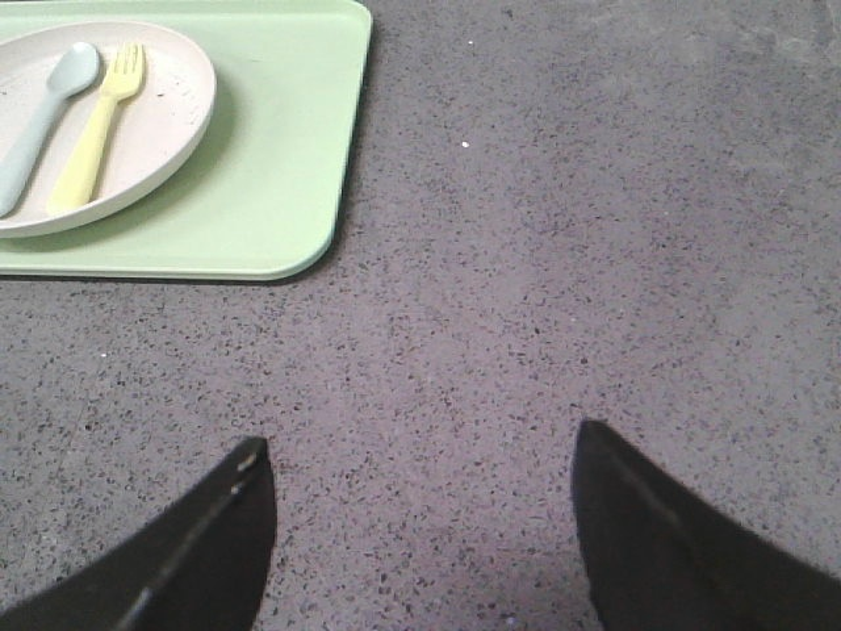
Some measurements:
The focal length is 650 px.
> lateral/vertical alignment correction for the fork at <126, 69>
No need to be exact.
Left: 0.21 m / up: 0.06 m
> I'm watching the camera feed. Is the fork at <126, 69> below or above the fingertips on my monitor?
Above
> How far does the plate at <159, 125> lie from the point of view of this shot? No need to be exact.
Roughly 0.42 m
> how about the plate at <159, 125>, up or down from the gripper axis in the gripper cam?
Up
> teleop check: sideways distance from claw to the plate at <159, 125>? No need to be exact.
Left: 0.17 m
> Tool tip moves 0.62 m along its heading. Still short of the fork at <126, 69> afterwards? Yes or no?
No
